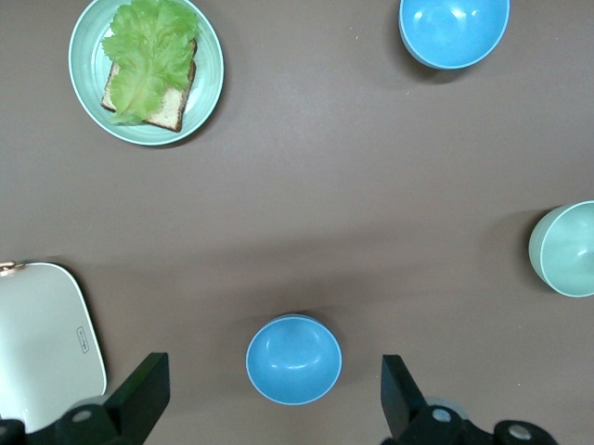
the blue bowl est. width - 13.0 cm
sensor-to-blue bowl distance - 54.4 cm
